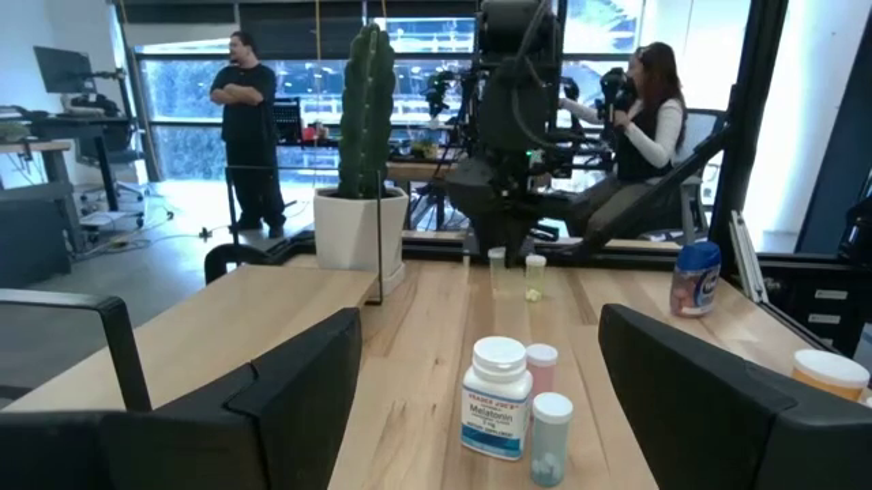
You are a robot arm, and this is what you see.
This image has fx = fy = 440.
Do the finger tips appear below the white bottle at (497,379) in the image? No
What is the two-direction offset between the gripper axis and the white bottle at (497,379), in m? 0.030 meters right, 0.138 meters down
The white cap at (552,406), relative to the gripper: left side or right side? Right
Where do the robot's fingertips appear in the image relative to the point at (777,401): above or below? Above
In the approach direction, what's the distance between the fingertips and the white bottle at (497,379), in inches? 6.5 inches
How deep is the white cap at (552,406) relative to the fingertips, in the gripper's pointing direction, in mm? 147 millimeters
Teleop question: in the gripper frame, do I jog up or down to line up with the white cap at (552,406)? Down
